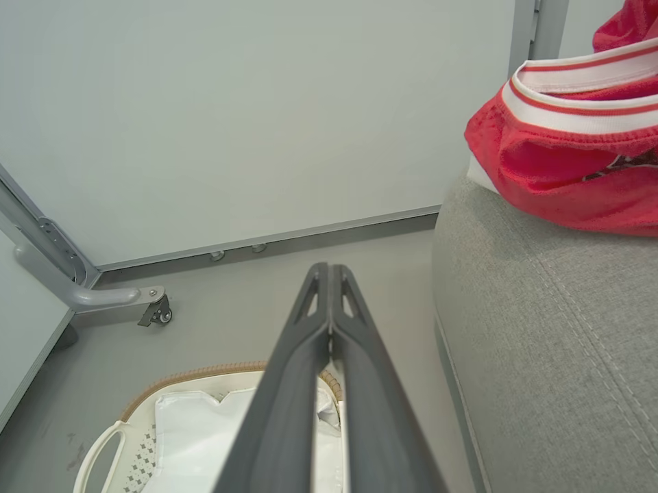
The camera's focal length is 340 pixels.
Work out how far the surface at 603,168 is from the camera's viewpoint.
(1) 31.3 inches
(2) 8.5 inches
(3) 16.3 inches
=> (2) 8.5 inches
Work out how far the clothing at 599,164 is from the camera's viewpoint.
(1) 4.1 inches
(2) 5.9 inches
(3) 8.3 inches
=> (3) 8.3 inches
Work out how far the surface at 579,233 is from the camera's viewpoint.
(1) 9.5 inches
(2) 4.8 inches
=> (1) 9.5 inches
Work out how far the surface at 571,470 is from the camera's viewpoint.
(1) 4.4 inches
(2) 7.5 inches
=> (2) 7.5 inches
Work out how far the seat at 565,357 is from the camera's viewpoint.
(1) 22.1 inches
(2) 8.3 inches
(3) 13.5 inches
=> (2) 8.3 inches
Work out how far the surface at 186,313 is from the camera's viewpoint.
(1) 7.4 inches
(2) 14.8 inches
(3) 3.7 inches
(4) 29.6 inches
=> (4) 29.6 inches
